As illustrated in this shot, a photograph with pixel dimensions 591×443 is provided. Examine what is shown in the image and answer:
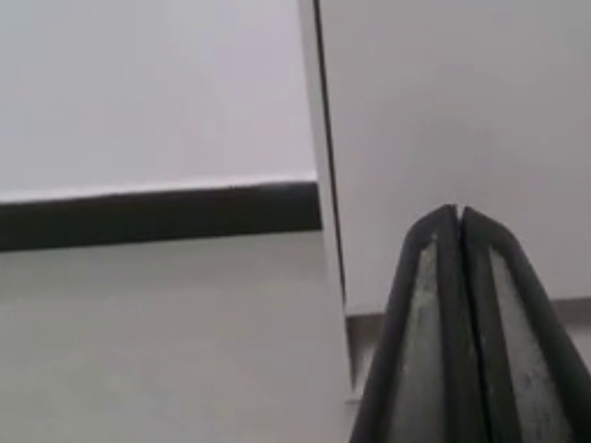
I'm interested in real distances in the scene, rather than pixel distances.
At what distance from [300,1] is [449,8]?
82 mm

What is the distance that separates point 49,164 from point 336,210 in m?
0.36

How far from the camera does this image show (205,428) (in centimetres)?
66.0

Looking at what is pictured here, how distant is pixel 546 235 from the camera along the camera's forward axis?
1.715 ft

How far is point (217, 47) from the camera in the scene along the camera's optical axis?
0.68 m

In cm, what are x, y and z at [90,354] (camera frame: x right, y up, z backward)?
(-18.8, -12.5, -72.8)

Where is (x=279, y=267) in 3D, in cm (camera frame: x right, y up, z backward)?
(-1.4, -4.7, -78.2)

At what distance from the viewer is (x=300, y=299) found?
751 millimetres

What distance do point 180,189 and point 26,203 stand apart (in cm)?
14.9

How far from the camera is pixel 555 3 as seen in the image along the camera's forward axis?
409 mm

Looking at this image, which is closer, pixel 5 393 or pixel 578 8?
pixel 578 8

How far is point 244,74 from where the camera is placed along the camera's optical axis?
69.8cm

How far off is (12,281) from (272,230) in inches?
10.45

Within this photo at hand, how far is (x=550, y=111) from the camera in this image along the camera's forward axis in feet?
1.49

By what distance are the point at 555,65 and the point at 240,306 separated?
41.6cm

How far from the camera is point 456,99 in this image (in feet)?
1.48

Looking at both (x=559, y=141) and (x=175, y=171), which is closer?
(x=559, y=141)

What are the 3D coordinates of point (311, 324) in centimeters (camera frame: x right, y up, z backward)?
(1.8, -10.0, -72.8)

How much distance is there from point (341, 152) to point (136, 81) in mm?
297

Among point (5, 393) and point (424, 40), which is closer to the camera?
point (424, 40)

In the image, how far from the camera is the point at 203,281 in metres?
0.78
